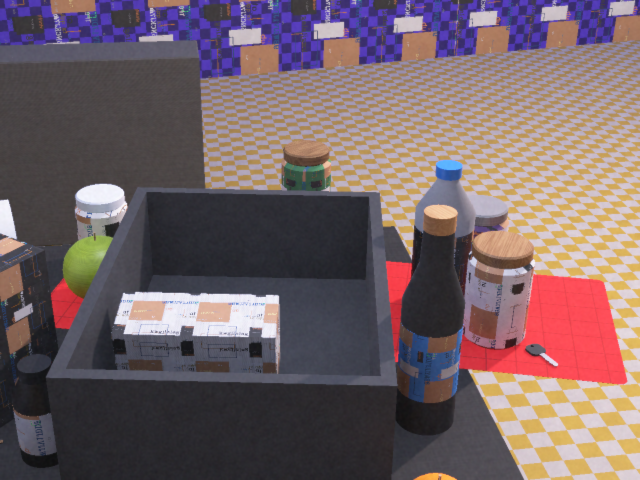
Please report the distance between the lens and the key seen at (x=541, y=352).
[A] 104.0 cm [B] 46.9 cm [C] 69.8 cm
A

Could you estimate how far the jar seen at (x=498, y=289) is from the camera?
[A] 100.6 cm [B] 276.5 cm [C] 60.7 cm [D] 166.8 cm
A

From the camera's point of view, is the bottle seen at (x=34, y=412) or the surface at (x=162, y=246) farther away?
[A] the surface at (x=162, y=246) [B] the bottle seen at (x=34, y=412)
A

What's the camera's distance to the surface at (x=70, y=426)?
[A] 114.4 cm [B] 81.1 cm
B

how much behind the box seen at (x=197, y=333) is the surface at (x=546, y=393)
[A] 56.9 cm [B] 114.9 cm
B

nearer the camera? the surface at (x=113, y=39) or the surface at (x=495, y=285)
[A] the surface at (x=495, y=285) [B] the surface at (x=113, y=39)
A

